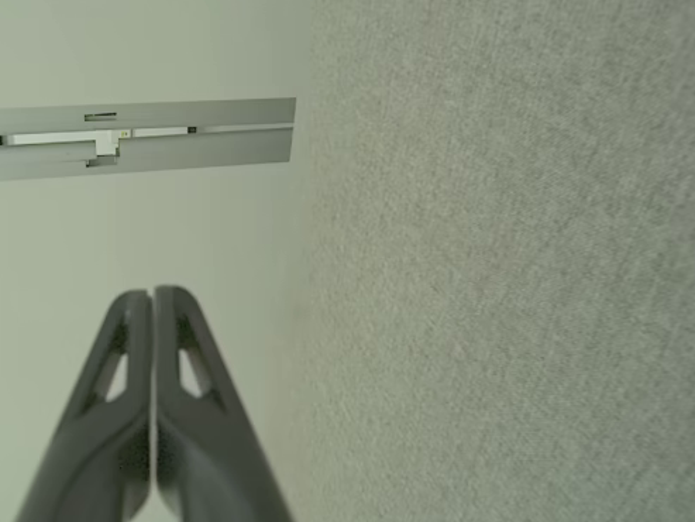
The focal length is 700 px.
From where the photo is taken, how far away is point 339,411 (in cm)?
37.8

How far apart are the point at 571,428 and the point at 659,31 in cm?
10.4

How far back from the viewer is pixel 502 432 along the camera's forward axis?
0.244 meters

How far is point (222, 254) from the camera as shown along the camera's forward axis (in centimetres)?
84.4

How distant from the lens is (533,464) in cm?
23.1

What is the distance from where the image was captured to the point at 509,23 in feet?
0.763

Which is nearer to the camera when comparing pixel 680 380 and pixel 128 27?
pixel 680 380

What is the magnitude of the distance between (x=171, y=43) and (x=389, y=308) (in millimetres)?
491

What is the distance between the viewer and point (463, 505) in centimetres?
26.8

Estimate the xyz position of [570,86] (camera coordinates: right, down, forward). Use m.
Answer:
(0.057, -0.046, 0.210)

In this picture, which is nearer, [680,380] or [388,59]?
[680,380]

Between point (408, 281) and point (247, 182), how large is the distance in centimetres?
53.4

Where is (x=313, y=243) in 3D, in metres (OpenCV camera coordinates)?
(-0.019, -0.010, 0.406)

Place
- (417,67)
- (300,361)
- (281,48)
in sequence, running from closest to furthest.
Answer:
(417,67)
(300,361)
(281,48)

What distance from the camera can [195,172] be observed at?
2.554ft

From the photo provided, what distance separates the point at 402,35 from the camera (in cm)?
29.7

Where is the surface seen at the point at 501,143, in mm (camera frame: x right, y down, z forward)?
(45, -36, 238)

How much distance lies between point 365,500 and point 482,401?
119mm

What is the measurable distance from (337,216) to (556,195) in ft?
0.539

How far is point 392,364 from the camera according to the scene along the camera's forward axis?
0.313 m

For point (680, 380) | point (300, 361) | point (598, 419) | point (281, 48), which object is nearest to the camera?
point (680, 380)

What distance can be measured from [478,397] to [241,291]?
648 millimetres

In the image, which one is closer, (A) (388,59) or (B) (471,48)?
(B) (471,48)
